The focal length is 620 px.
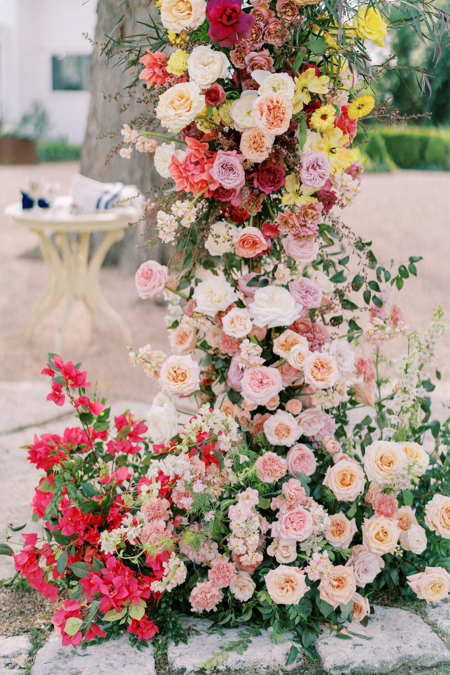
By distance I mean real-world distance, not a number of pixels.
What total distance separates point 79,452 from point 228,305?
65 centimetres

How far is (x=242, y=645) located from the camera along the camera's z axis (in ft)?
4.97

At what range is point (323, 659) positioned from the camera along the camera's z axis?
1.48 m

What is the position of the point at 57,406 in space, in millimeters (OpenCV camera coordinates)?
(-819, 339, 3008)

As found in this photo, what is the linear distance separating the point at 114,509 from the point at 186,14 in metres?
1.26

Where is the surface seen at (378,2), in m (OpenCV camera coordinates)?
(0.37, -0.80, 1.46)

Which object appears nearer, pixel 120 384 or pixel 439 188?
pixel 120 384

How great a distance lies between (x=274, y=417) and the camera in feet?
5.40

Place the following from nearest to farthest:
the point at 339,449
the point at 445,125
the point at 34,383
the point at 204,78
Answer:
the point at 204,78
the point at 339,449
the point at 34,383
the point at 445,125

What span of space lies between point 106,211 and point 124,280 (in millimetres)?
2082

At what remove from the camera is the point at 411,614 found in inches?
65.8

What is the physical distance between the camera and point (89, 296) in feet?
13.4

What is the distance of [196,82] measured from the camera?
57.0 inches

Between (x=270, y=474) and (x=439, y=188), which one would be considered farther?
(x=439, y=188)

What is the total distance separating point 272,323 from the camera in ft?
5.15

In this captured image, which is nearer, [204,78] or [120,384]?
[204,78]

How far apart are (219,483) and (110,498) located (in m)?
0.33

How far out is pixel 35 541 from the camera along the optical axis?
1.69 meters

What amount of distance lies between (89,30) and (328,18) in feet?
46.5

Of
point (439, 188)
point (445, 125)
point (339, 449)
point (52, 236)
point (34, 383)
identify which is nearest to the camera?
point (339, 449)

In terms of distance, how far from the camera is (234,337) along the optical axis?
64.7 inches

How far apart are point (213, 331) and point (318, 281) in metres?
0.33

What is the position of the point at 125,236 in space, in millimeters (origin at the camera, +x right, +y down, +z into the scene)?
(-951, -963, 5883)
